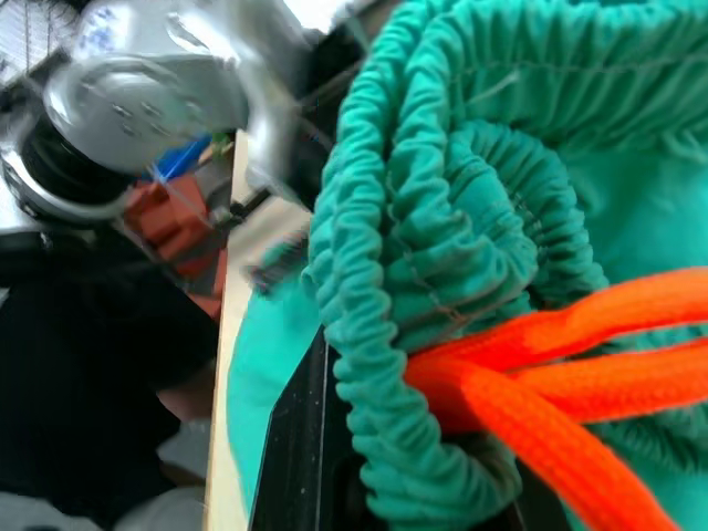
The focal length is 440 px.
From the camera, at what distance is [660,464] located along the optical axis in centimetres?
7.8

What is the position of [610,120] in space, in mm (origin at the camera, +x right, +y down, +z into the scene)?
(46, -26, 77)

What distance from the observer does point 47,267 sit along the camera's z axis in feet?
0.848

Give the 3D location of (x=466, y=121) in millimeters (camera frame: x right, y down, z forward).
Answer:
(19, -24, 74)

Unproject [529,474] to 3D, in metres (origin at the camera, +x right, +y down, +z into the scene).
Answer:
(0.024, 0.029, 0.058)

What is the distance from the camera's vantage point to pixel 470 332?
0.206 ft

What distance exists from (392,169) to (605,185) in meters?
0.052

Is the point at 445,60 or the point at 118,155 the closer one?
the point at 445,60

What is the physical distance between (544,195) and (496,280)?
0.032 m

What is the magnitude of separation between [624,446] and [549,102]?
61 mm

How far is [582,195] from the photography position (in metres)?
0.086

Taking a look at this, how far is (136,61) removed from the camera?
0.545ft

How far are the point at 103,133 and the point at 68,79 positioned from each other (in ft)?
0.083

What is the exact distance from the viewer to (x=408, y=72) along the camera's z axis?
0.062m

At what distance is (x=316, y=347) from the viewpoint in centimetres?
6.9

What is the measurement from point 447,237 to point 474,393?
0.81 inches

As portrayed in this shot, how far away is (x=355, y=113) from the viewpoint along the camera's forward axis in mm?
64

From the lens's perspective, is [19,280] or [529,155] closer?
[529,155]

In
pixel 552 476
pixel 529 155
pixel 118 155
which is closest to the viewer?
pixel 552 476

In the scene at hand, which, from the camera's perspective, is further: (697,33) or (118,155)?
(118,155)

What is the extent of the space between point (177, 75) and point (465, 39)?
0.141 meters

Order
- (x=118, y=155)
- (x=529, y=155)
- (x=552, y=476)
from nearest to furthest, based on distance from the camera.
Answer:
(x=552, y=476) → (x=529, y=155) → (x=118, y=155)

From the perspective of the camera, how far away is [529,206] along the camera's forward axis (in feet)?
0.264
